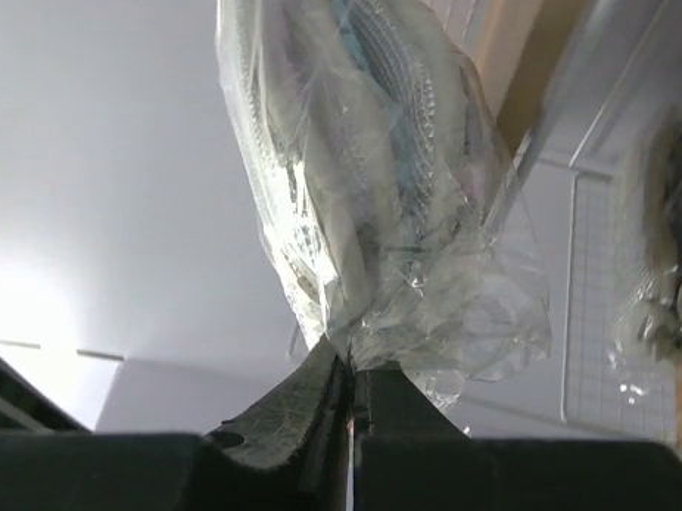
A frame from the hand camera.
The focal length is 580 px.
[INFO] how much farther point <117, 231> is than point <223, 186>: 12.4 centimetres
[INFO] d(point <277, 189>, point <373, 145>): 2.3 centimetres
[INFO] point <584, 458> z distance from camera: 3.2 centimetres
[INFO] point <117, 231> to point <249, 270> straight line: 15.7 centimetres
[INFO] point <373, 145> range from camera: 12.6 centimetres
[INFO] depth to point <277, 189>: 13.0 centimetres
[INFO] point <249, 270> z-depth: 69.0 centimetres
